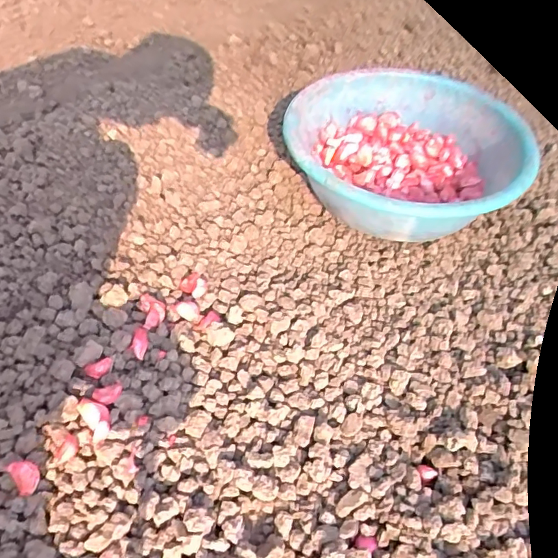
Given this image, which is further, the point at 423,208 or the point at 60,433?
the point at 423,208

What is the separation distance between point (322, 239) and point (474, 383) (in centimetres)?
25.3

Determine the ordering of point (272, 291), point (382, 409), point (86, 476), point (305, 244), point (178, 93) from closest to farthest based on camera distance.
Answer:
point (86, 476) < point (382, 409) < point (272, 291) < point (305, 244) < point (178, 93)

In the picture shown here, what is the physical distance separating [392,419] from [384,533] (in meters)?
0.102

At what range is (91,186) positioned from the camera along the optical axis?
69.3 centimetres

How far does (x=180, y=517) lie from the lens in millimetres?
409

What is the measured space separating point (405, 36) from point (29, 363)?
3.485ft

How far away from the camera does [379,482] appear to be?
440 millimetres

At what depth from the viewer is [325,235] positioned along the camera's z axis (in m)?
0.642

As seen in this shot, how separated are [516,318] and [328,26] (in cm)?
80.8

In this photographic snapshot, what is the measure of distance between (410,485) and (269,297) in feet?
0.802

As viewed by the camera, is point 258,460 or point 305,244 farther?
point 305,244

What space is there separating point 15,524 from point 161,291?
0.265 metres

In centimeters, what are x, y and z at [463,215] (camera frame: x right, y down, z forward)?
(20.7, -7.1, 54.3)

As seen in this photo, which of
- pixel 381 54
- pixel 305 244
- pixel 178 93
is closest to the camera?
pixel 305 244

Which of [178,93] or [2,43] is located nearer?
[178,93]

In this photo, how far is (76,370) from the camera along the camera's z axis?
1.624 feet

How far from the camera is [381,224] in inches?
22.75

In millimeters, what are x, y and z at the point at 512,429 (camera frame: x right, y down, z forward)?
(227, 146, 471)

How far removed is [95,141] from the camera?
0.751 metres

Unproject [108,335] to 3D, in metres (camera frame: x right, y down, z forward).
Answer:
(-0.186, 0.062, 0.529)

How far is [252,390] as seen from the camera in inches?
19.36

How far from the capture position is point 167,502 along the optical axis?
1.344ft
